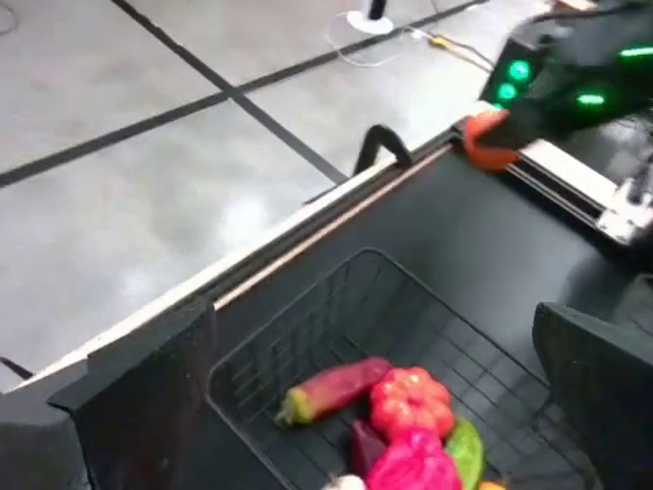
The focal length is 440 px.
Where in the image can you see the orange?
[487, 158]

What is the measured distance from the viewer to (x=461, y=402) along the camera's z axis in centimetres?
49.0

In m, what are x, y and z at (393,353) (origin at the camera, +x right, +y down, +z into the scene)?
(0.080, 0.128, 0.517)

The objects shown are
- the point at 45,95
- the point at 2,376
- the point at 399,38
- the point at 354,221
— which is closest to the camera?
the point at 354,221

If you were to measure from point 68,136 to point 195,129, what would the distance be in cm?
50.8

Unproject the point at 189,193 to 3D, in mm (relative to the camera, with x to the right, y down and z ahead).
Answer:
(-537, -201, 1754)

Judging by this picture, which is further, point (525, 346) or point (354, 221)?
point (354, 221)

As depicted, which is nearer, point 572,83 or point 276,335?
point 572,83

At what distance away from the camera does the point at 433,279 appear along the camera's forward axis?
60.0 cm

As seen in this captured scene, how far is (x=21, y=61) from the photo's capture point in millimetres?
2120

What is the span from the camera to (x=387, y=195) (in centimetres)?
69.2

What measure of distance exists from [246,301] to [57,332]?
107.2cm

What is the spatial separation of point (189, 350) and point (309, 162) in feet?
6.434

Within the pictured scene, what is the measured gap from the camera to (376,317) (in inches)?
21.41

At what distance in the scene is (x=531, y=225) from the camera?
70.4 centimetres

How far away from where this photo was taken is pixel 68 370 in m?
0.071

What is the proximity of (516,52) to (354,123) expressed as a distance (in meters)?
1.926

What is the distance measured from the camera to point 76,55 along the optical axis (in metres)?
2.230
